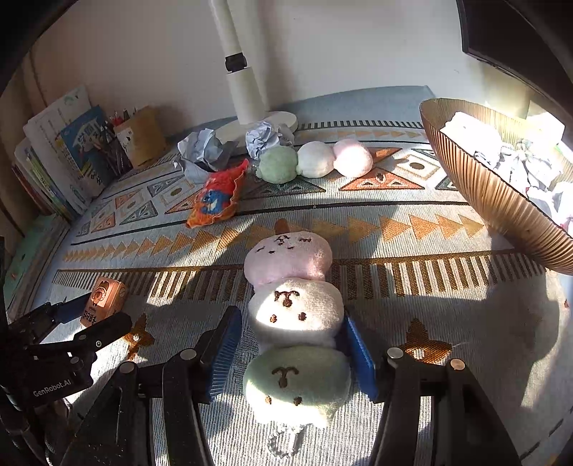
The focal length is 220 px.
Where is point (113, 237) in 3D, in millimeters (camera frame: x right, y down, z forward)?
(-240, -23, 232)

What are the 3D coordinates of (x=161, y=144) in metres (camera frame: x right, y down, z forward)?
(-0.267, -0.231, 0.365)

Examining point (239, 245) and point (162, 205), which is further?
point (162, 205)

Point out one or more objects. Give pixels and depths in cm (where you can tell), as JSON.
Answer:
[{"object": "dango plush", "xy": [294, 319], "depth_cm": 9.7}, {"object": "ribbed bowl", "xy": [476, 183]}]

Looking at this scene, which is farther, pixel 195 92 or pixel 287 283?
pixel 195 92

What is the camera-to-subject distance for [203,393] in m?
0.062

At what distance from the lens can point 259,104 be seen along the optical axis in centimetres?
30.2

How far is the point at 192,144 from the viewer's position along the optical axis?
238mm

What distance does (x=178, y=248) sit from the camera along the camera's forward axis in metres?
0.186

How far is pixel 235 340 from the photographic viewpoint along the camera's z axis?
0.103m

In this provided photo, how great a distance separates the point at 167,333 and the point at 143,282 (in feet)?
0.212

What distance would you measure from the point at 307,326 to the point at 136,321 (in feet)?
0.477

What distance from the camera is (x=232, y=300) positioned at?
0.143 meters

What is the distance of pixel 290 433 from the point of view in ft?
0.285

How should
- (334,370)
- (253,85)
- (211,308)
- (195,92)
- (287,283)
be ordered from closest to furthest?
(334,370)
(287,283)
(211,308)
(253,85)
(195,92)

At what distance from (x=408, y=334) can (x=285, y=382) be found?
0.245 feet

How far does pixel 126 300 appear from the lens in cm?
16.1

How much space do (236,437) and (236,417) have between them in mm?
13
